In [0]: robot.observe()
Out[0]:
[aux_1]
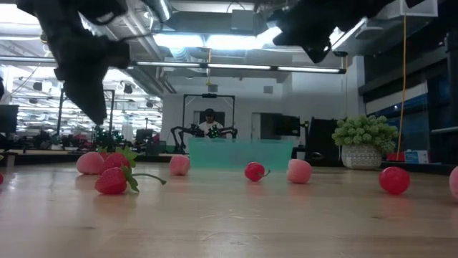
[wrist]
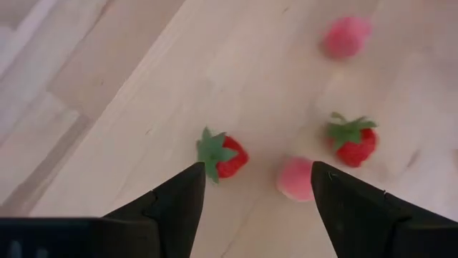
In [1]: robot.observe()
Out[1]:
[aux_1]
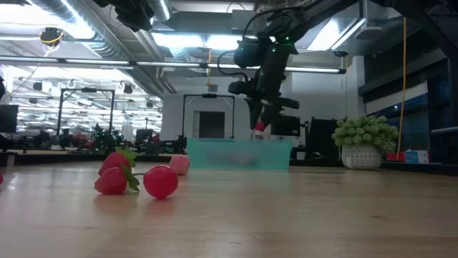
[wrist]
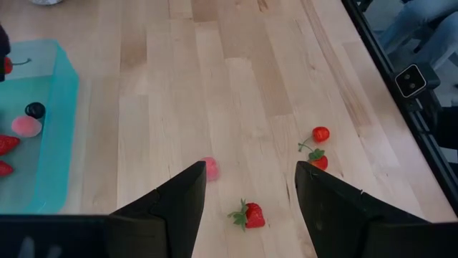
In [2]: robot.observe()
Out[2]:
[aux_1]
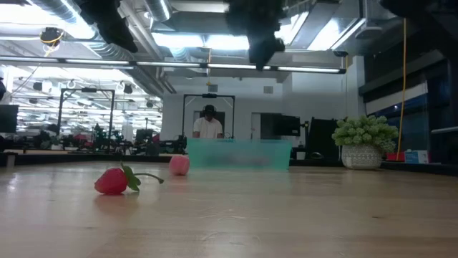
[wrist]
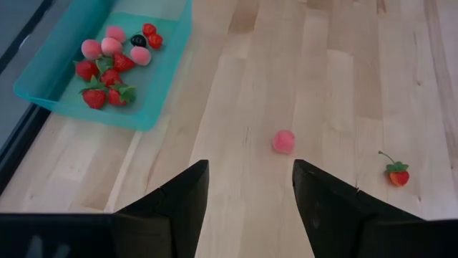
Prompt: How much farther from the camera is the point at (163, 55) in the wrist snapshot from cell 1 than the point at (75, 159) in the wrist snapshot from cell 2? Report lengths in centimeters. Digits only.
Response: 9

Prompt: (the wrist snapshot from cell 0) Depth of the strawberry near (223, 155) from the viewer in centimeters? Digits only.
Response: 16

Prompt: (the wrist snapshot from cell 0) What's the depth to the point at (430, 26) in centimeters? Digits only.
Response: 21

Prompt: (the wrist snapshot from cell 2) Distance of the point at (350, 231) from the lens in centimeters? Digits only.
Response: 6

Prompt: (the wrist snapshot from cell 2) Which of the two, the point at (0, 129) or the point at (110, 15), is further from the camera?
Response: point at (110, 15)

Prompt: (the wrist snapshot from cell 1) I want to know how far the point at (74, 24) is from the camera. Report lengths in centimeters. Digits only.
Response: 45

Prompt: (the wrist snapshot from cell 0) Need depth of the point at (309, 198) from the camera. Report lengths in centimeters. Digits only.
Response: 18

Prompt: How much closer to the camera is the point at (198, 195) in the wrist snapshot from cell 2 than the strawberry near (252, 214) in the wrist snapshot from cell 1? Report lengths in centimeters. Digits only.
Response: 21

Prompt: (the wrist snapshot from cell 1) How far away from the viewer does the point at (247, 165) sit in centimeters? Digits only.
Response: 35

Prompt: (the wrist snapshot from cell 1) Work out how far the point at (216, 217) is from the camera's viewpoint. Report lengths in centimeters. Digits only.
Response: 31

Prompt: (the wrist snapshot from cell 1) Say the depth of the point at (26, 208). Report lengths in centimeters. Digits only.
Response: 31

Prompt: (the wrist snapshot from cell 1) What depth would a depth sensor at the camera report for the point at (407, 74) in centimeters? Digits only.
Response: 38

